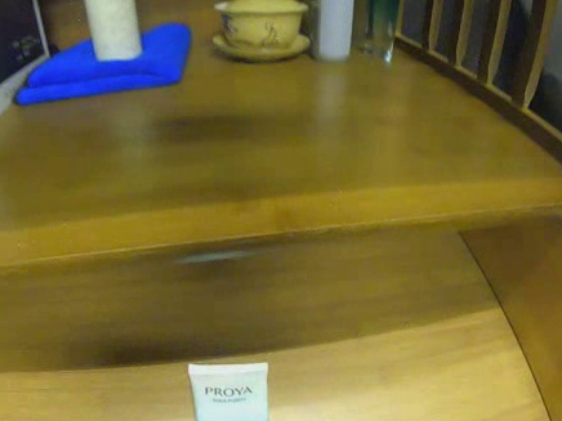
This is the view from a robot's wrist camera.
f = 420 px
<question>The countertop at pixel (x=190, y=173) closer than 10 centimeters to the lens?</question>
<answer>nope</answer>
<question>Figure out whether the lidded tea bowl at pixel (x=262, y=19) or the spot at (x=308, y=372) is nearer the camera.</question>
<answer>spot at (x=308, y=372)</answer>
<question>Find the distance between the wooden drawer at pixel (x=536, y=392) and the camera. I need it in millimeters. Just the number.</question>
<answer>230</answer>
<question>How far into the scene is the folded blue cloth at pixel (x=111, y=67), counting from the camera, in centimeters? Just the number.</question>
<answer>29.7</answer>
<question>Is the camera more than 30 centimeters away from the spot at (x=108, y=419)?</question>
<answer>nope</answer>
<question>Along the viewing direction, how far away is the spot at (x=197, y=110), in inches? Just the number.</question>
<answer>10.8</answer>
